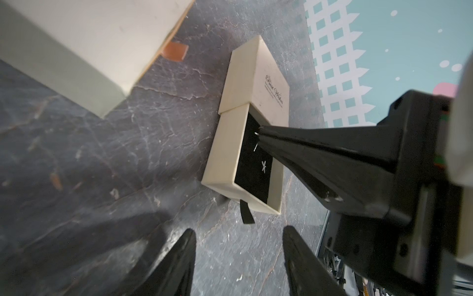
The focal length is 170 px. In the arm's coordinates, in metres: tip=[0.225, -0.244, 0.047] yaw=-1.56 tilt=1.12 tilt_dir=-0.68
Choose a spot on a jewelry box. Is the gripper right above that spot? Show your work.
Jewelry box: pixel (271, 77)
Spot straight below the gripper: (197, 230)
Gap right in the picture ≈ 0.049 m
Gap up in the picture ≈ 0.130 m
Picture right, in the arm's axes = (cos(yaw), sin(yaw)) = (cos(-1.56), sin(-1.56)) = (0.011, -1.000)
Picture up, in the arm's axes = (-sin(yaw), cos(yaw)) = (1.000, 0.011)
Move = gap right * picture right + gap up * picture up = 0.049 * (0.011, -1.000) + 0.130 * (1.000, 0.011) = (0.131, -0.048) m
New position = tip + move = (0.225, -0.244) + (0.131, -0.048) = (0.356, -0.292) m
Distance to move = sqrt(0.131^2 + (-0.048)^2) = 0.140 m
Lined up (within 0.02 m)? 0.140 >= 0.02, so no
